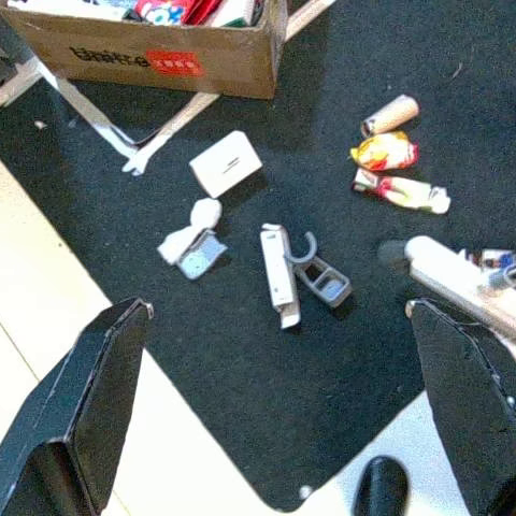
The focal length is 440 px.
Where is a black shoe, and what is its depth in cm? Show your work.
Location: (382, 495)
Edges: (361, 484), (406, 493)
Size in the image = sqrt((406 - 361)^2 + (493 - 484)^2) = 46 px
Real size: about 6.6 cm
Depth = focal length * real size / size in the image = 440 * 6.6 / 46 = 63.1 cm
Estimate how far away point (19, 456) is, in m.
0.064
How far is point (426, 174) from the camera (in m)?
0.734
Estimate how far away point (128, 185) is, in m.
0.806
